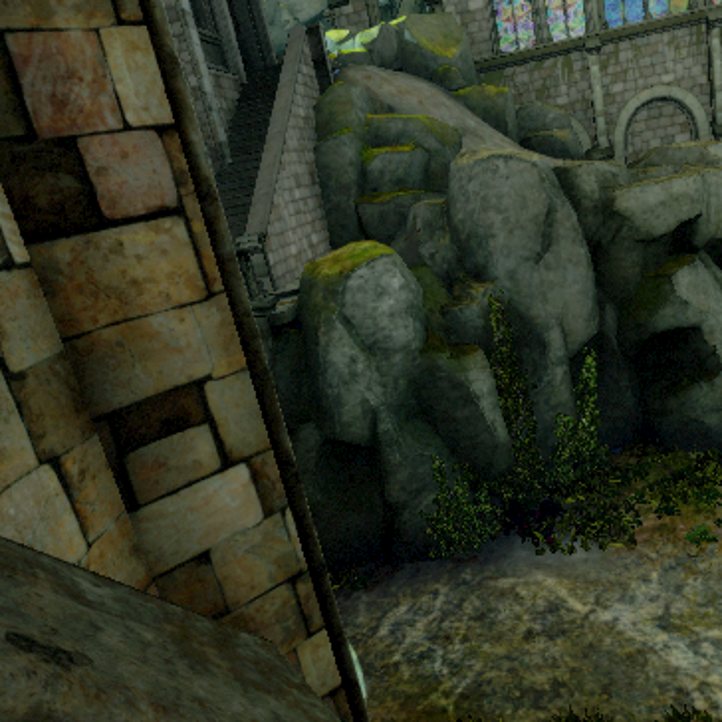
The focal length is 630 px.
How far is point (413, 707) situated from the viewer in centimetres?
1006

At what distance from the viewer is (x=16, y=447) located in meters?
2.94

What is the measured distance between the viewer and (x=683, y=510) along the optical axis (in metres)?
13.3

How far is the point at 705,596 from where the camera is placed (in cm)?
1103

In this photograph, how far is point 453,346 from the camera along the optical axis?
14.3 metres

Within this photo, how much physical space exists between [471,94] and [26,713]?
25397mm

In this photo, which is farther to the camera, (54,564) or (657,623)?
(657,623)

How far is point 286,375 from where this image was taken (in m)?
13.5

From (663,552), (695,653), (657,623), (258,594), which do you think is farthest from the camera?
(663,552)

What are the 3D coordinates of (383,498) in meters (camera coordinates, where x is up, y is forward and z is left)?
(-2.99, 13.81, -0.57)

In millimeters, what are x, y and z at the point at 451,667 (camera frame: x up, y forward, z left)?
(-5254, 10791, -1599)

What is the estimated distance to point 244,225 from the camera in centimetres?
1705

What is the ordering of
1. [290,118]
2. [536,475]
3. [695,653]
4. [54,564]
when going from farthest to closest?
[290,118]
[536,475]
[695,653]
[54,564]

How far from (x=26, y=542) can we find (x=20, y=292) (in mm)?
1106

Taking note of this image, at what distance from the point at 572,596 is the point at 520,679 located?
8.13 feet

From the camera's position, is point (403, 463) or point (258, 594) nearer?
point (258, 594)

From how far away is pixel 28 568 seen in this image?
2.10 metres

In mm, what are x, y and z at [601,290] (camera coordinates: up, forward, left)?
(1779, 15428, -6155)

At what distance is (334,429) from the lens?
13.4m

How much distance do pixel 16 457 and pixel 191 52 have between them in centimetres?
1776

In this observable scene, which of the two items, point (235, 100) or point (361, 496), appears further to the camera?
point (235, 100)

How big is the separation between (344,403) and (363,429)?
751mm

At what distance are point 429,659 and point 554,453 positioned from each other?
6.29 meters
